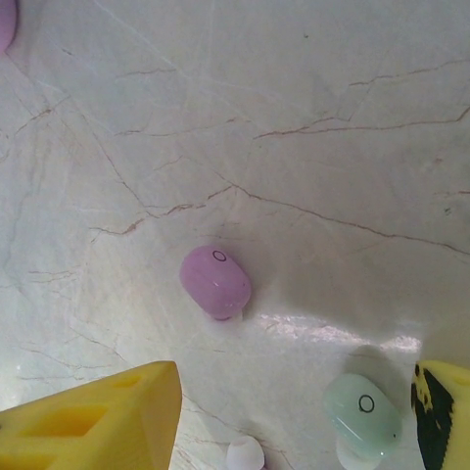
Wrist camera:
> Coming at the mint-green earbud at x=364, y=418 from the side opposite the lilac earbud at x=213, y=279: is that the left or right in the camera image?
Right.
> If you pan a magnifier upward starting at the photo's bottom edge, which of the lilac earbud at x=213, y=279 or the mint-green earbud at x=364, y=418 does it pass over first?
The mint-green earbud.
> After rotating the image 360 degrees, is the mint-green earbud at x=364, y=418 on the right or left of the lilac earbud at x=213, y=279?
Right.
